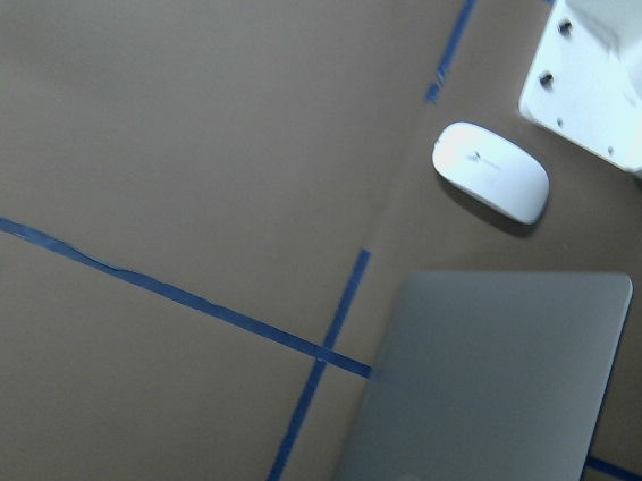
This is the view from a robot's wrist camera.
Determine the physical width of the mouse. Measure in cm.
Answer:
5.8 cm.
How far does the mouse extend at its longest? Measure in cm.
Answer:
11.3 cm.
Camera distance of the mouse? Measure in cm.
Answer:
44.7 cm.
